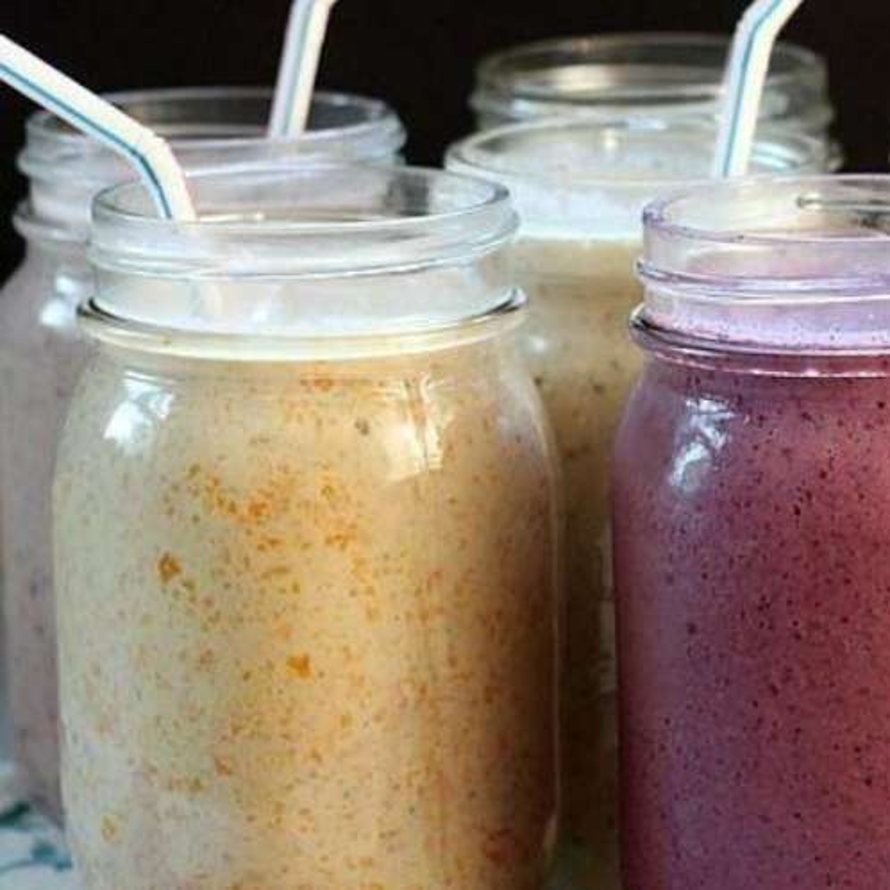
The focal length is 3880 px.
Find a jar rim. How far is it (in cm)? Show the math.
Pixel: (295, 345)
Edges: (88, 335), (520, 320)
Size in the image = sqrt((520 - 88)^2 + (335 - 320)^2) = 432 px
True size ≈ 7.1 cm
Distance = focal length * true size / size in the image = 3880 * 7.1 / 432 = 63.8 cm
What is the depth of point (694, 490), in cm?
61.7
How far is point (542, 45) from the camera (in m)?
0.835
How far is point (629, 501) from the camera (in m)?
0.632
